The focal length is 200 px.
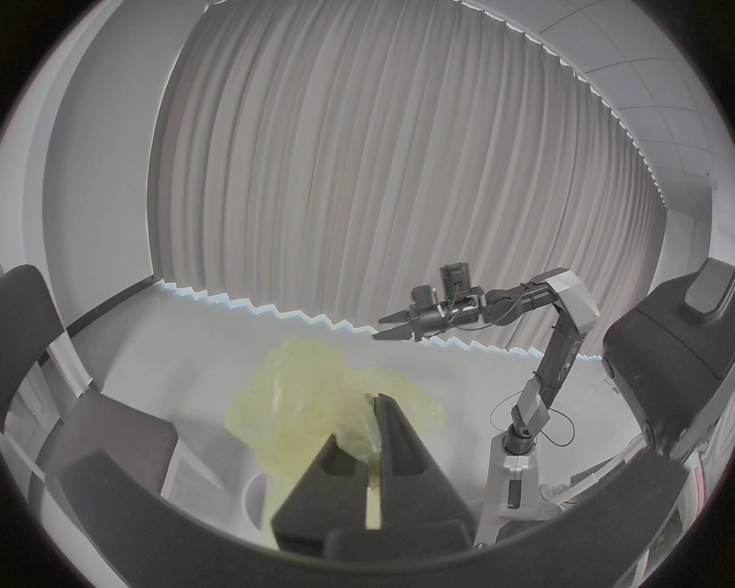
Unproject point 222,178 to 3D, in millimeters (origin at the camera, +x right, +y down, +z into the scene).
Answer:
(-1042, -841, 1073)

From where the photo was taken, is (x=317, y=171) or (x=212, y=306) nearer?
(x=317, y=171)

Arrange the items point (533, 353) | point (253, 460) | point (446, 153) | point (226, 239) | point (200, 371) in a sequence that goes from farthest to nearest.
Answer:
1. point (533, 353)
2. point (226, 239)
3. point (446, 153)
4. point (200, 371)
5. point (253, 460)

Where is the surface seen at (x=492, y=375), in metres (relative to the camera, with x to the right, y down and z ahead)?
(0.951, 0.608, 1.318)

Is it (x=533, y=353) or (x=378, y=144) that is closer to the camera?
(x=378, y=144)

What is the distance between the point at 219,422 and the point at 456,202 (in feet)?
5.827

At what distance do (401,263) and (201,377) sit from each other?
4.584 ft

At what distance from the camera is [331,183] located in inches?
44.53

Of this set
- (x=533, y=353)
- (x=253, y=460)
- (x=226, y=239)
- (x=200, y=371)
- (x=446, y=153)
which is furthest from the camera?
(x=533, y=353)

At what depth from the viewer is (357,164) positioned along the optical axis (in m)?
1.103

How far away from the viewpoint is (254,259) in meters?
1.301

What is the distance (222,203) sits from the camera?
45.48 inches

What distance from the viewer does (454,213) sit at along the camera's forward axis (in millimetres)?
1197

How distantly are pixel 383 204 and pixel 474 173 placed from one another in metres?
0.639

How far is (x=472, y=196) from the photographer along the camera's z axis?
1135 mm

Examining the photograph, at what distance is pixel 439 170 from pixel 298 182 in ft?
2.953

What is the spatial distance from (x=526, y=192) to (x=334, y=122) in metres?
1.370

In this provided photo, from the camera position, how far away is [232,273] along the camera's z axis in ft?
4.408

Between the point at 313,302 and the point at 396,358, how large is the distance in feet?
2.401

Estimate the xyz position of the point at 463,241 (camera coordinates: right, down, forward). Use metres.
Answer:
(0.647, -0.381, 1.261)

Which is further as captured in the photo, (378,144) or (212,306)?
(212,306)

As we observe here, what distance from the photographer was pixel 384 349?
4.626ft

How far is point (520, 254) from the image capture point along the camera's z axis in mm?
1247
